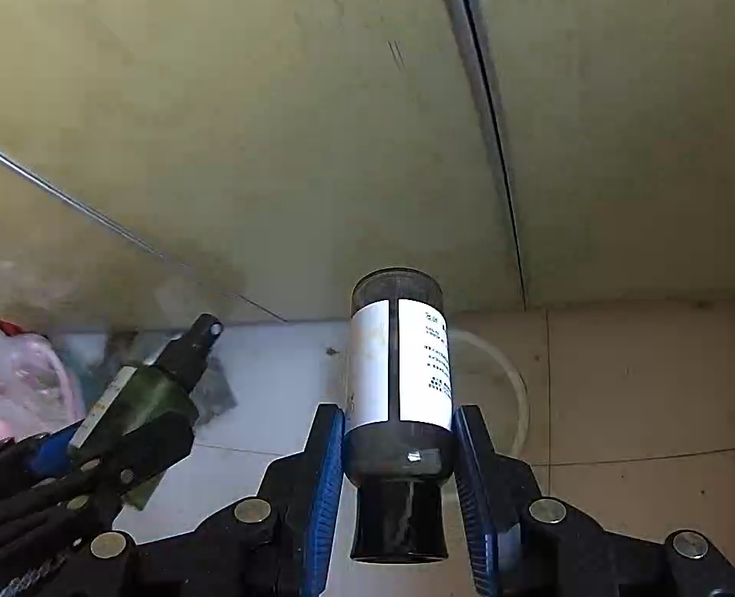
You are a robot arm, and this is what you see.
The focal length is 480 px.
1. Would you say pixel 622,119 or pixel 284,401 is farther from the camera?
pixel 284,401
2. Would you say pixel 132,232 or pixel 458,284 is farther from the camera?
pixel 458,284
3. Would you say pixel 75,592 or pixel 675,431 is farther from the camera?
pixel 675,431
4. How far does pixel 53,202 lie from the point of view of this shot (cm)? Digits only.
30.9
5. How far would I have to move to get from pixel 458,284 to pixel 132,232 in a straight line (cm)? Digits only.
30.2
